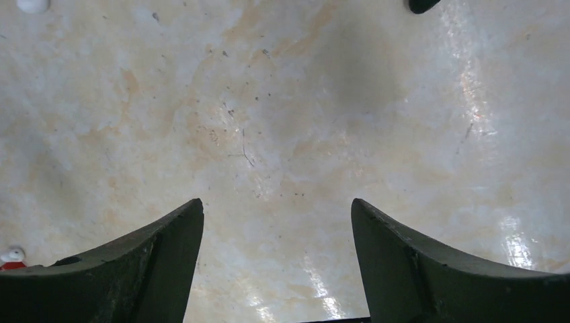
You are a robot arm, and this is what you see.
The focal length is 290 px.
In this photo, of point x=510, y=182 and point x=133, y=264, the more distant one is point x=510, y=182.
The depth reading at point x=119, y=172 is 279 mm.
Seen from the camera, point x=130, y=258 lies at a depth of 76 mm.
